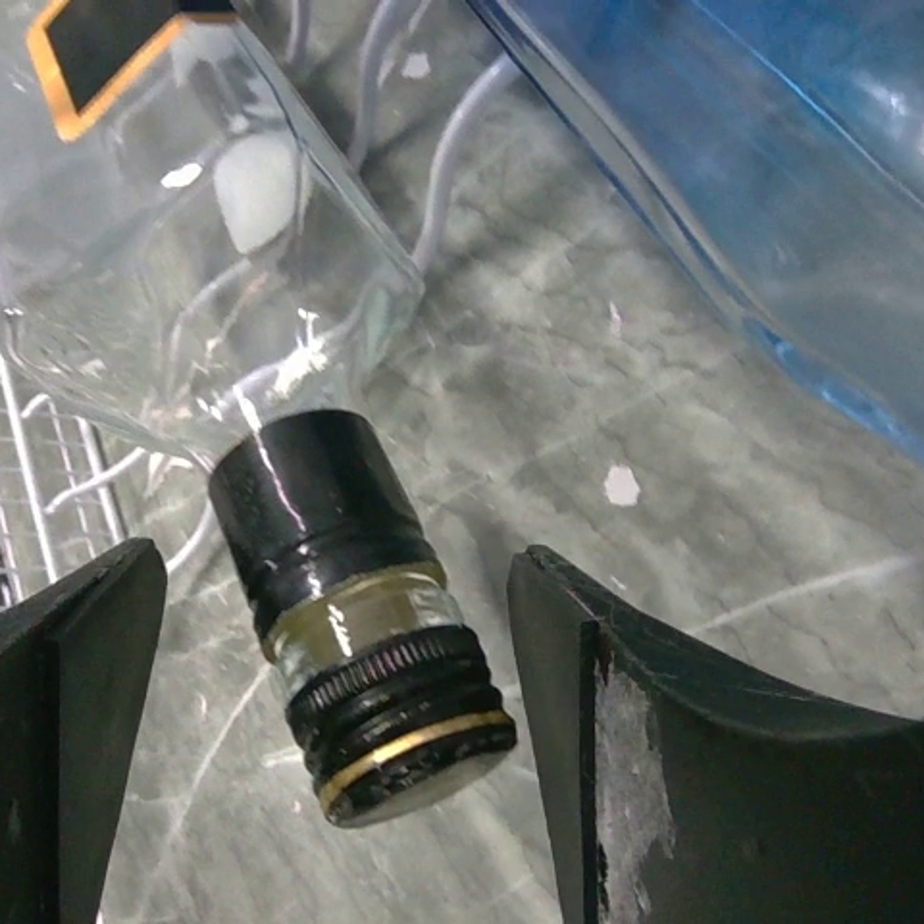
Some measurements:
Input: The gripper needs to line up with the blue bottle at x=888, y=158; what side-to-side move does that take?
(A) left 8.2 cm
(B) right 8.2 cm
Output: B
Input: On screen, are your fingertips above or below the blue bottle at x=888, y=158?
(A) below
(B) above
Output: A
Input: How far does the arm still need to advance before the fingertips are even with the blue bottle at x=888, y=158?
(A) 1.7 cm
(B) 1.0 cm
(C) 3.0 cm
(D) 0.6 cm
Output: C
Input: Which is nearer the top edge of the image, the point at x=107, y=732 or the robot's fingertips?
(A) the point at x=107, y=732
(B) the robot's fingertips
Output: B
